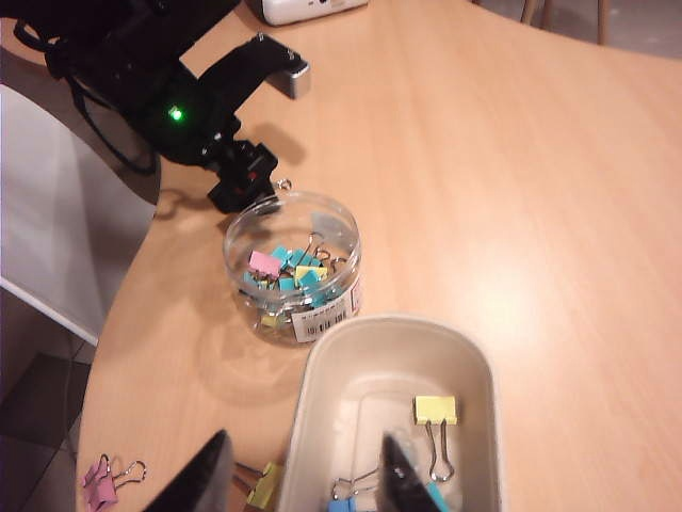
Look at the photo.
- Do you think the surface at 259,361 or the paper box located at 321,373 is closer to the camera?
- The paper box located at 321,373.
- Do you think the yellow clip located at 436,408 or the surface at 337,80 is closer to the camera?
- The yellow clip located at 436,408.
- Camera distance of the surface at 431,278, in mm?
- 398 mm.
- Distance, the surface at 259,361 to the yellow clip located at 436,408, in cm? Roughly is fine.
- 13 cm.
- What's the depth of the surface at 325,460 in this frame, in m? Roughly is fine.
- 0.29 m.
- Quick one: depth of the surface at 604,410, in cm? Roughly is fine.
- 32 cm.
